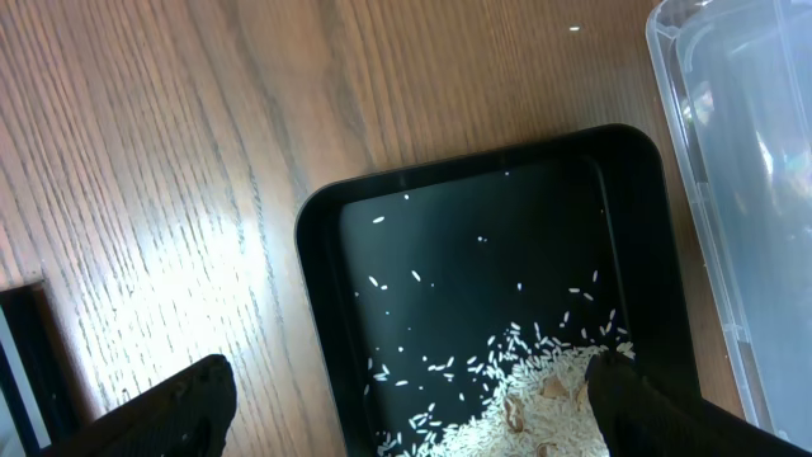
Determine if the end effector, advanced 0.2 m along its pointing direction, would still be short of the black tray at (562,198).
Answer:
No.
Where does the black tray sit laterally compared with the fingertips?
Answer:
0.090 m right, approximately.
